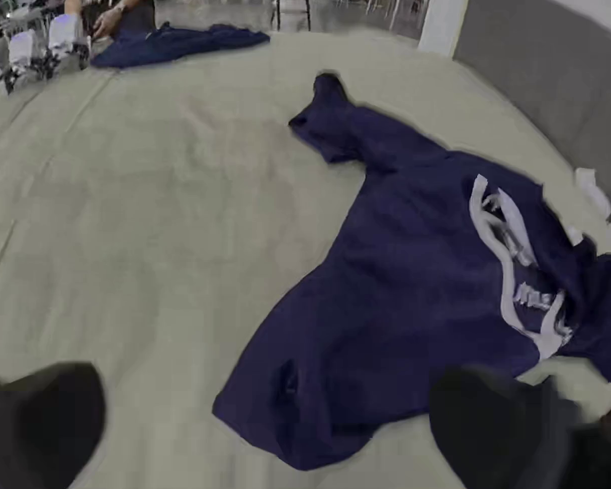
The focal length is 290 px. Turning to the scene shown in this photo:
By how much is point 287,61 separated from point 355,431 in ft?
2.25

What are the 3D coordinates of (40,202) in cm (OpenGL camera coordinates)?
(-33.9, 5.0, -25.7)

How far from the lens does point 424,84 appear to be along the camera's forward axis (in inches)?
23.49

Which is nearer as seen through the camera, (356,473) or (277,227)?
(356,473)

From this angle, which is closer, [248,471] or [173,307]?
[248,471]

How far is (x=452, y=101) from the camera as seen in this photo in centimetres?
56.4

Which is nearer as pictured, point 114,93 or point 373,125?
point 373,125

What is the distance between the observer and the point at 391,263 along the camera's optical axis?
0.24 m

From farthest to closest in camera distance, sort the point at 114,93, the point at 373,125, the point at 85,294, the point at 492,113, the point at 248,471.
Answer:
the point at 492,113, the point at 114,93, the point at 373,125, the point at 85,294, the point at 248,471

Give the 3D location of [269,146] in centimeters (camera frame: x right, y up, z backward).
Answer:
(-4.6, 13.0, -36.0)

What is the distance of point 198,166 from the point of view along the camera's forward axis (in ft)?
1.06

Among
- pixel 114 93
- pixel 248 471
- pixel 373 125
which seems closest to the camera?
pixel 248 471

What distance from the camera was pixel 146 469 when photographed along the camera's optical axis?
14.3 centimetres

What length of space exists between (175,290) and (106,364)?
0.293ft

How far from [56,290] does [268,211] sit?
0.775ft

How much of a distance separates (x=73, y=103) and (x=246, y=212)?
1.624 ft

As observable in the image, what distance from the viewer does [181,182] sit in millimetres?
304

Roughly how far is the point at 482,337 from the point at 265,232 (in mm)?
225

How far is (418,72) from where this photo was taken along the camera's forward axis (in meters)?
0.65

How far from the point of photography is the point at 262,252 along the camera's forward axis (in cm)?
26.6

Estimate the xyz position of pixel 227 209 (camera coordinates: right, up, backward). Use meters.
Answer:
(-0.082, 0.037, -0.290)

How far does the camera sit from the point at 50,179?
11.05 inches

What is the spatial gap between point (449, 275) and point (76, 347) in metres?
0.33
